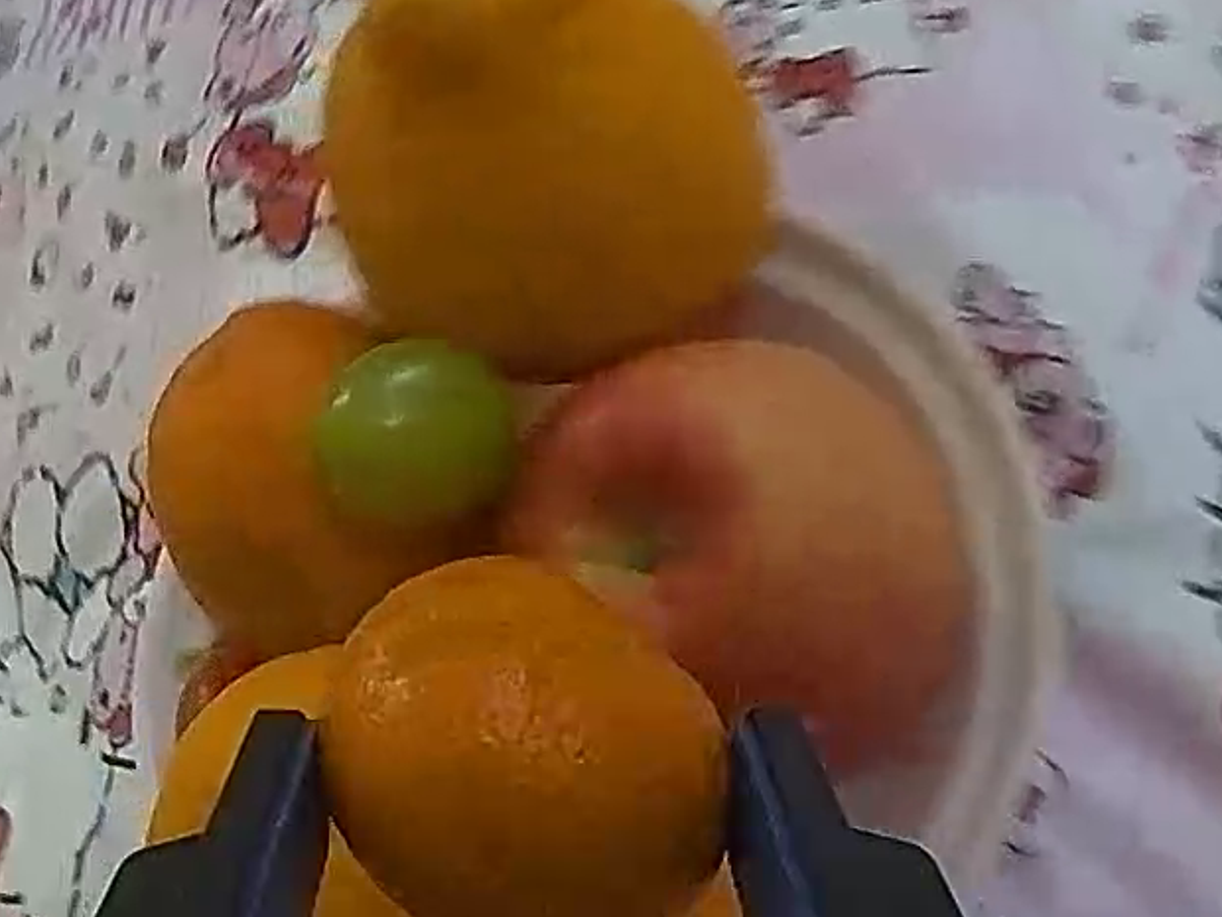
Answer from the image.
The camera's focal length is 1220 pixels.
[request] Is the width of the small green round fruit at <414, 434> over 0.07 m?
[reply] no
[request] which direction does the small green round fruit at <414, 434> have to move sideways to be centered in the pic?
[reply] right
